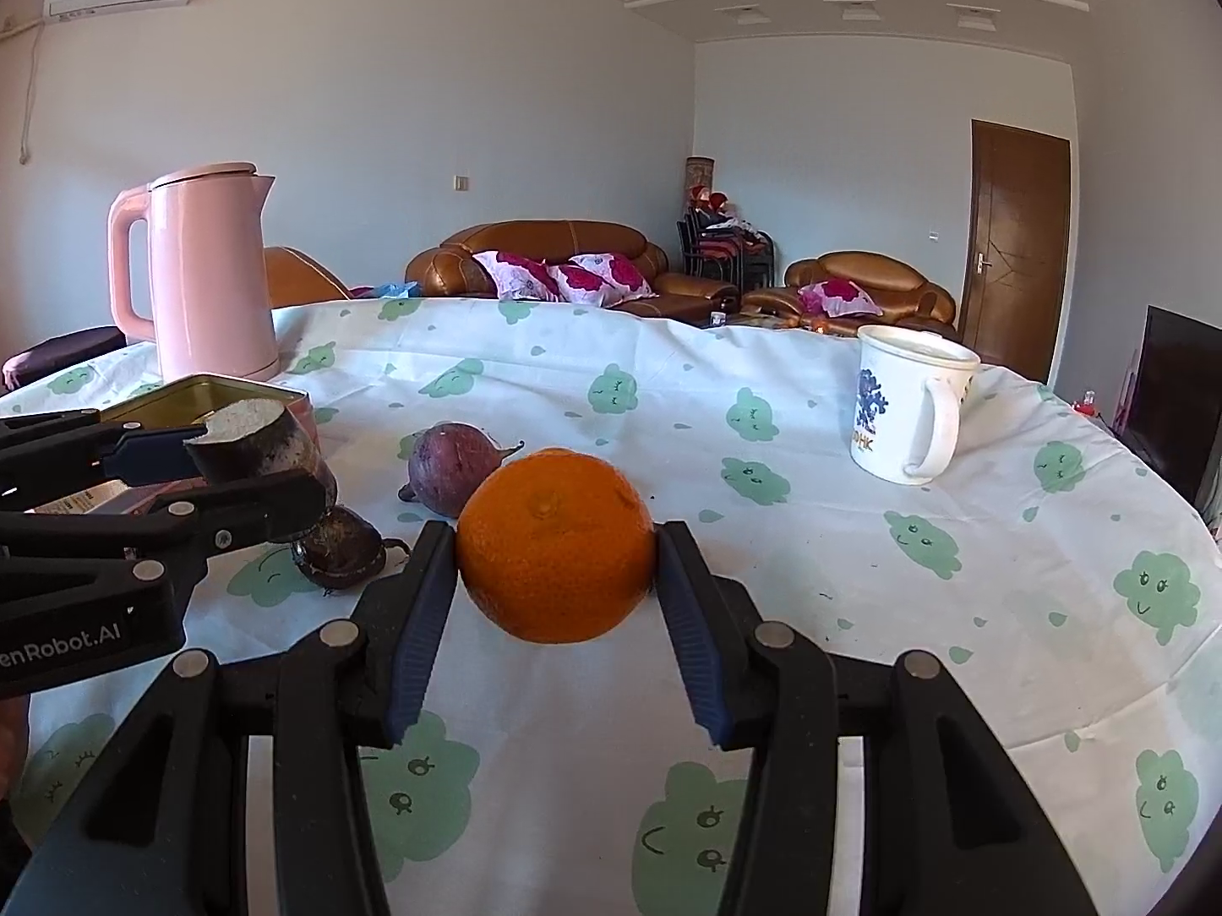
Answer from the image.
Which is closer to where the photo was taken from, the orange or the white mug? Return JSON.
Answer: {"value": "orange"}
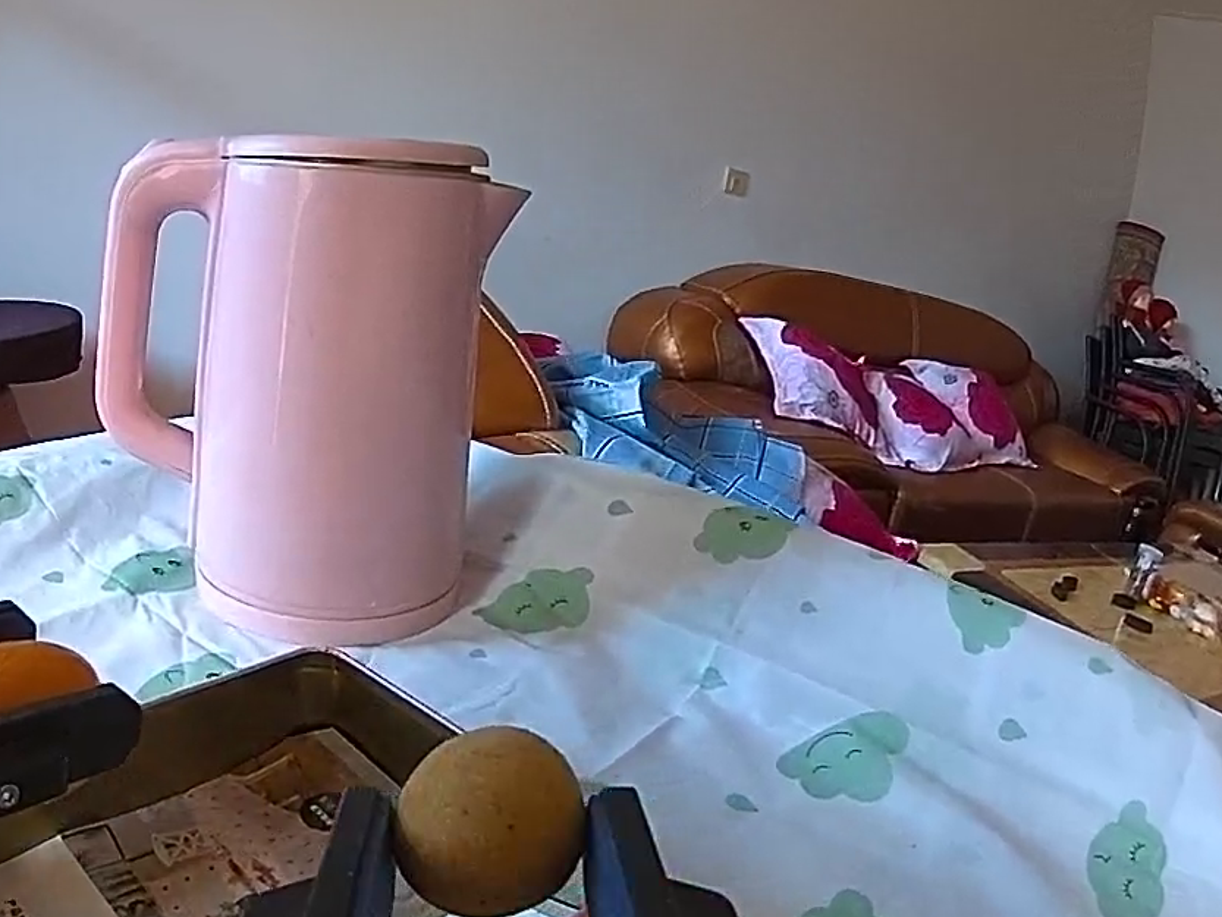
Which is closer to where the photo was taken from, the pink kettle or the orange at 11,674? Return JSON.
Answer: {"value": "orange"}
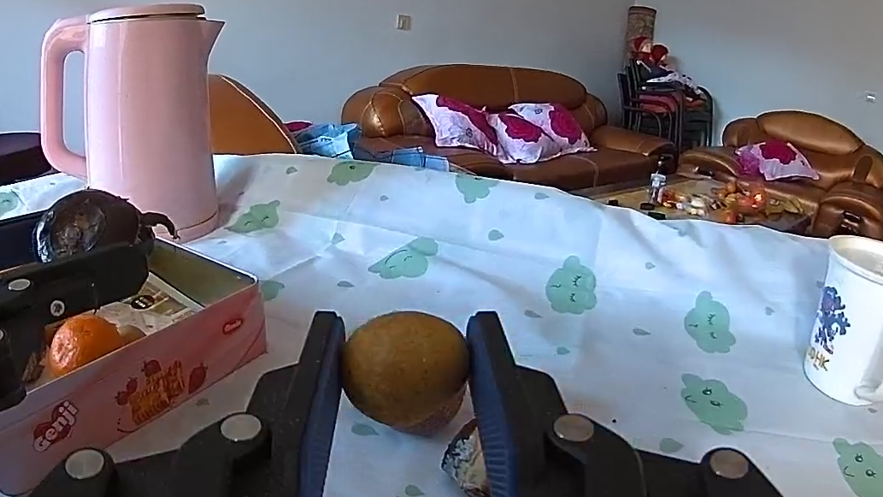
Which is closer to where the photo was taken from, the yellow-brown round fruit at 406,364 or the pink kettle? Return JSON.
Answer: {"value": "yellow-brown round fruit"}
